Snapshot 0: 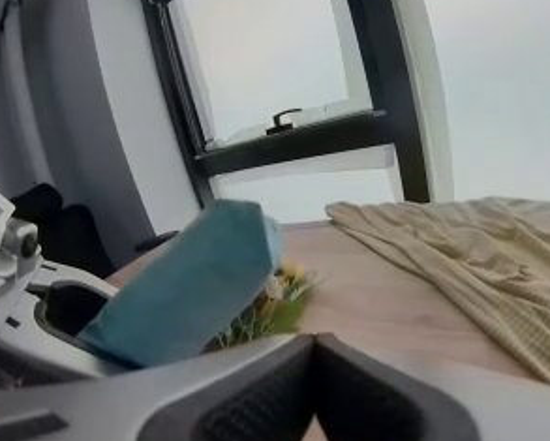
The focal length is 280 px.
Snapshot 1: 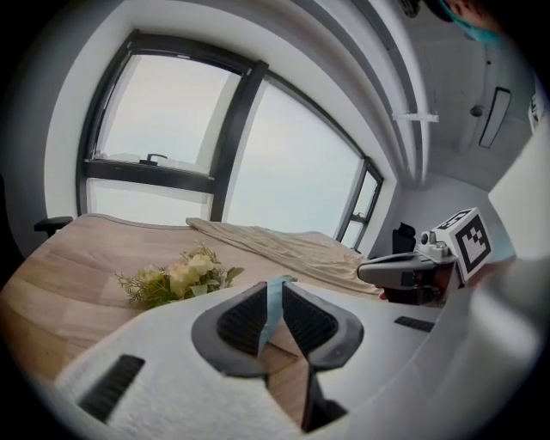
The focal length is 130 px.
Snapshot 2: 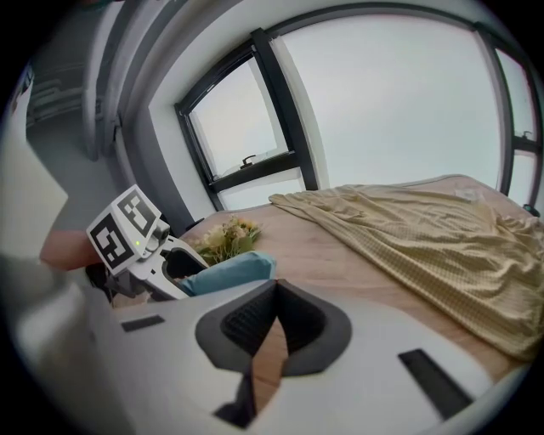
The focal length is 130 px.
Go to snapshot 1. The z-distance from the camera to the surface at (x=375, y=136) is 98.8 cm.
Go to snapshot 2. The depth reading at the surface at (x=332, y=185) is 80.4 cm.
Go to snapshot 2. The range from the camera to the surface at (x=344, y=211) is 29.6 cm.
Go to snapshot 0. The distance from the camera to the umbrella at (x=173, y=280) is 15.1 cm.
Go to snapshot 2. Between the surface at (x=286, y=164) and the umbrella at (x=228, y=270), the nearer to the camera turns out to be the umbrella at (x=228, y=270).
